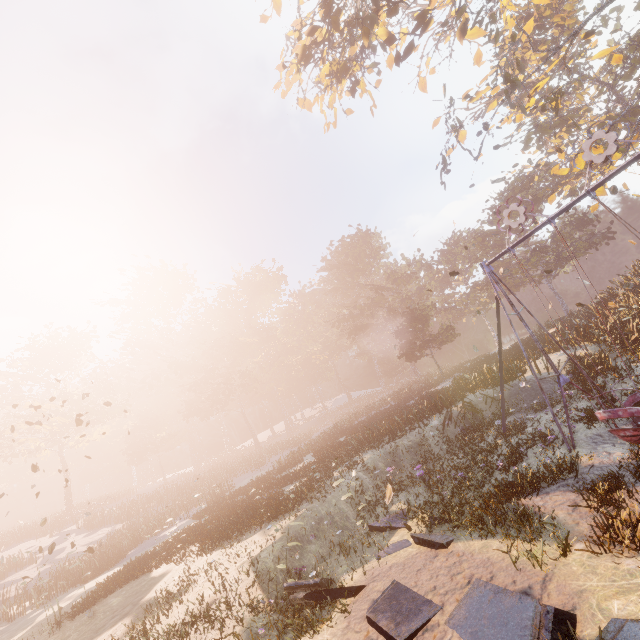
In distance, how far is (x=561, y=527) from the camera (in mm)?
6094

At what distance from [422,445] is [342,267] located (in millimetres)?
40095

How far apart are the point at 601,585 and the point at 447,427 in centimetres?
1202

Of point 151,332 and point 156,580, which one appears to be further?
point 151,332

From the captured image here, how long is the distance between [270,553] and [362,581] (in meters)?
3.44

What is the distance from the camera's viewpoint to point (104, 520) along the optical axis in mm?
34312

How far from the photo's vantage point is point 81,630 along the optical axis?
12.0 m

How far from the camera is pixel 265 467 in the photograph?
4000 cm

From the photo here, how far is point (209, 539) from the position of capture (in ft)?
47.3

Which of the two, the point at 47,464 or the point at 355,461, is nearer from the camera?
the point at 355,461

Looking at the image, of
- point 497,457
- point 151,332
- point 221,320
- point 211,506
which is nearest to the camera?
point 497,457

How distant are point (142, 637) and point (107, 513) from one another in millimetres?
39001

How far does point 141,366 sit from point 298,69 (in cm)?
7939

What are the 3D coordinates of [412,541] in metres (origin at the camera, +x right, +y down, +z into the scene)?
(2.50, 5.98, 8.63)

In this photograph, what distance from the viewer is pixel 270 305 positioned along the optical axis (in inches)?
2702

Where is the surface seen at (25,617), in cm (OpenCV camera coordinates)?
(-1704, 1721, 1852)

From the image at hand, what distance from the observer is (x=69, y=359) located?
47.0 metres

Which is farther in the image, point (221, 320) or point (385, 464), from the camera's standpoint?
point (221, 320)

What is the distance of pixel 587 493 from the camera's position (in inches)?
279

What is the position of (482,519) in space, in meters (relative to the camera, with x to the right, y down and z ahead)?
(4.09, 5.03, 8.06)

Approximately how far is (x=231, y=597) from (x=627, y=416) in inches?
434

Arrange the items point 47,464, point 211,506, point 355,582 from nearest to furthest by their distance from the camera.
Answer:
point 355,582, point 211,506, point 47,464

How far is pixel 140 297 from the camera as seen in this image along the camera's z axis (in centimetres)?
5984
